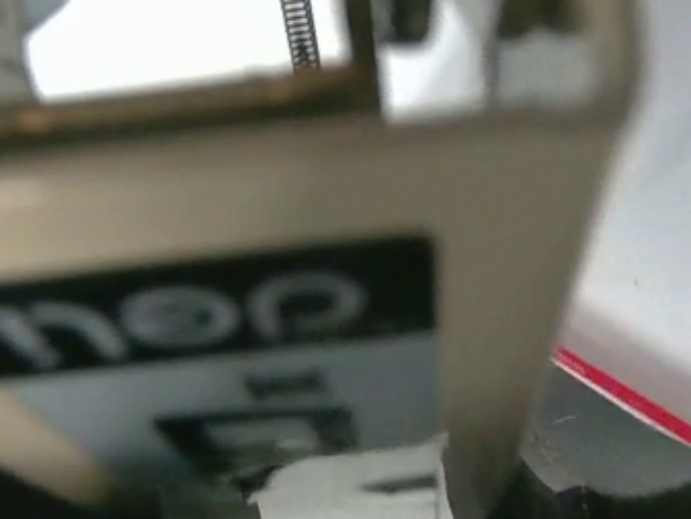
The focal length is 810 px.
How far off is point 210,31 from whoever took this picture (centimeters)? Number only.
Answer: 23.0
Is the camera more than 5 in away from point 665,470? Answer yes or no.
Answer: no
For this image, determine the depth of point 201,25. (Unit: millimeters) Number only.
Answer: 231
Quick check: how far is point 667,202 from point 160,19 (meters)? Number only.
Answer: 0.154
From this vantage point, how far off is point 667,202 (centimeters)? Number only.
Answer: 17.7
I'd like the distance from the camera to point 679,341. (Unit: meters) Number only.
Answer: 0.179
